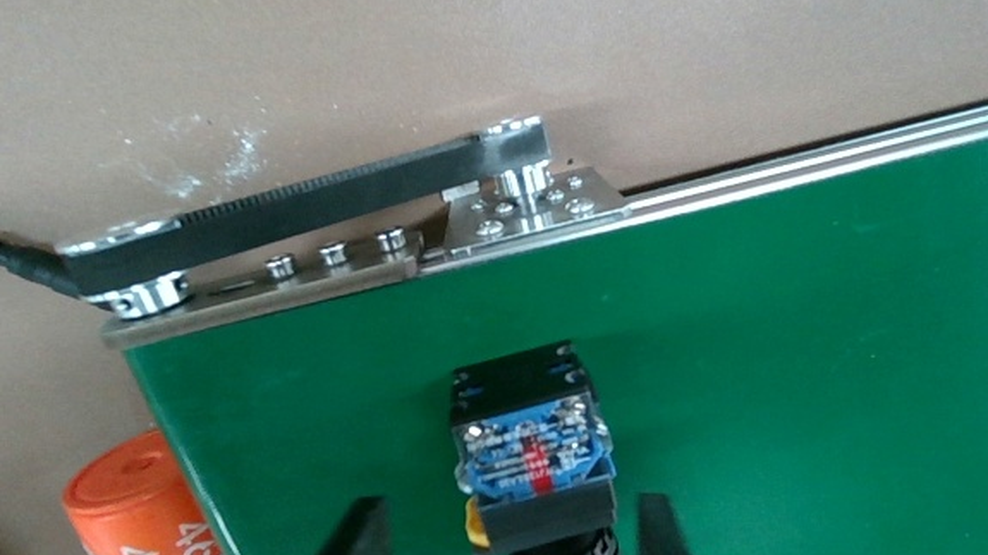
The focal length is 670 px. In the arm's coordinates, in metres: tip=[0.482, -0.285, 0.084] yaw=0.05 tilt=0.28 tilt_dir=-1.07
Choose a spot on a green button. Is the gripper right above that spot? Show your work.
Green button: pixel (538, 502)
Where the gripper would land: (513, 527)
Offset right in the image ≈ 0.006 m
Offset up in the image ≈ 0.011 m
Image right, in the arm's axes = (cos(yaw), sin(yaw)) = (cos(0.05), sin(0.05)) = (0.999, 0.050)
Image up, in the arm's axes = (-sin(yaw), cos(yaw)) = (-0.050, 0.999)
Move = offset right × image right + offset up × image up = 0.006 × (0.999, 0.050) + 0.011 × (-0.050, 0.999) = (0.005, 0.011) m
Target = tip + move = (0.482, -0.285) + (0.005, 0.011) = (0.487, -0.274) m
Distance to move = √(0.005² + 0.011²) = 0.012 m
Lined up (within 0.02 m)? 0.012 < 0.02, so yes
